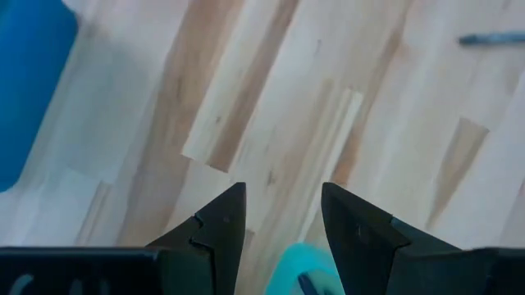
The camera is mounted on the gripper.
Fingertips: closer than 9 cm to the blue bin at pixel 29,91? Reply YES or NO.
NO
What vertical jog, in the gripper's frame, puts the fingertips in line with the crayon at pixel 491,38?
7.0 cm up
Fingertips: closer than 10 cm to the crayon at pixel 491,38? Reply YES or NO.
NO
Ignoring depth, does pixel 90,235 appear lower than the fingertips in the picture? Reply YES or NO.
YES
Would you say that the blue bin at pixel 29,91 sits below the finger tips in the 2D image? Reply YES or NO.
NO
